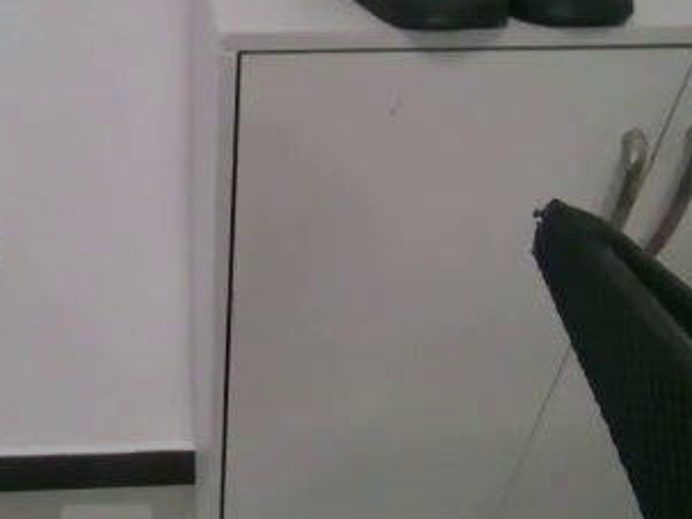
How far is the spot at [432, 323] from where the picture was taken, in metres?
0.454 meters

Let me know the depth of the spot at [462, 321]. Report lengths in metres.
0.458 meters

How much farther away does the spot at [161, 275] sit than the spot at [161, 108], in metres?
0.093 meters

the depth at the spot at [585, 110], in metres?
0.384 meters

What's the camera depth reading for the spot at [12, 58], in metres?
0.530 meters

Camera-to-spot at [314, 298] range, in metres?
0.415 meters

